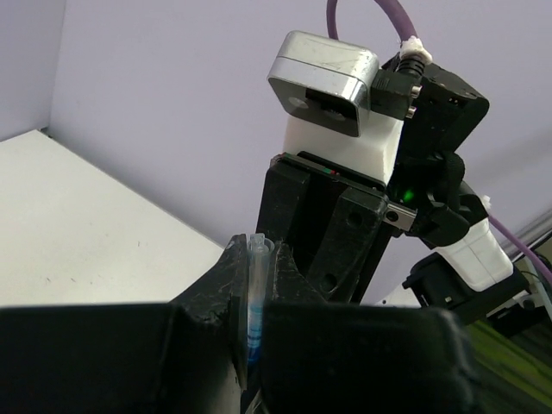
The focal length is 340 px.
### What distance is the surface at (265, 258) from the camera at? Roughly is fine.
Around 5 in.

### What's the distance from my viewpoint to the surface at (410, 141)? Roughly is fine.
Estimated at 8 in.

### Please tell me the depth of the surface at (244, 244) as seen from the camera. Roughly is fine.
Approximately 5 in.

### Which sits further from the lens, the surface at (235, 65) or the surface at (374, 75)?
I'd go with the surface at (235, 65).

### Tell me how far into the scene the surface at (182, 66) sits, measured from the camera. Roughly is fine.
Approximately 27 in.

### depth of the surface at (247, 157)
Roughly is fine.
That's 29 in.

